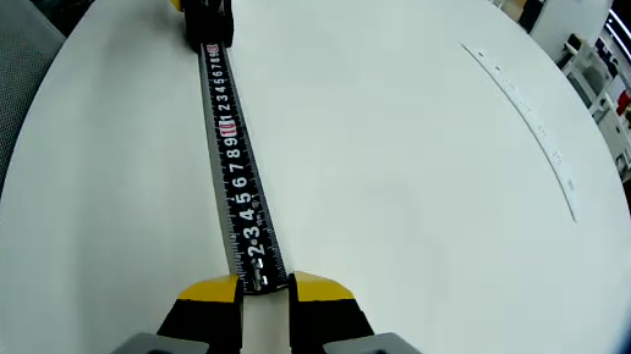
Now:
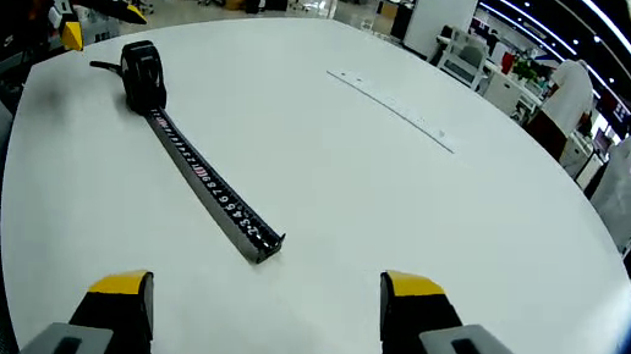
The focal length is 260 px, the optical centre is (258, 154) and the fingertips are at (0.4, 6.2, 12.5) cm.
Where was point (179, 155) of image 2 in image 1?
[209, 101]
